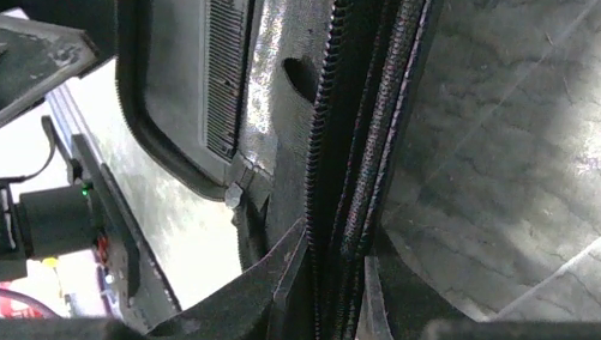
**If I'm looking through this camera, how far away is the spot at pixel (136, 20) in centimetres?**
25.9 cm or so.

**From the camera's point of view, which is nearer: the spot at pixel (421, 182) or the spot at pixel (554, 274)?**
The closer one is the spot at pixel (554, 274).

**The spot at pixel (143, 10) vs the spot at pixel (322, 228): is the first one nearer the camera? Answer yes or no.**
no

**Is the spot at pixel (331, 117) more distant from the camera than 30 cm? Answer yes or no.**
no

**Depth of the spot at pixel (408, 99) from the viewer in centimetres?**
I'd say 11.3 cm.

